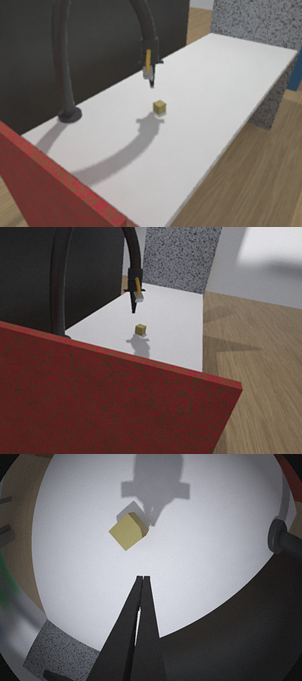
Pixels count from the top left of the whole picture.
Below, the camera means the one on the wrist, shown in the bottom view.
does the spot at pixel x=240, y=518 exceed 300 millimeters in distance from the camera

no

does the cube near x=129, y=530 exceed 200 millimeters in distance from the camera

no

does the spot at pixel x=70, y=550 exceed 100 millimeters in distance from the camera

yes

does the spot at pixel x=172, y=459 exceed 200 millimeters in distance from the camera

no

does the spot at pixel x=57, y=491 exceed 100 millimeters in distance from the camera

yes

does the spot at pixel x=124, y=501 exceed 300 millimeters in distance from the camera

no

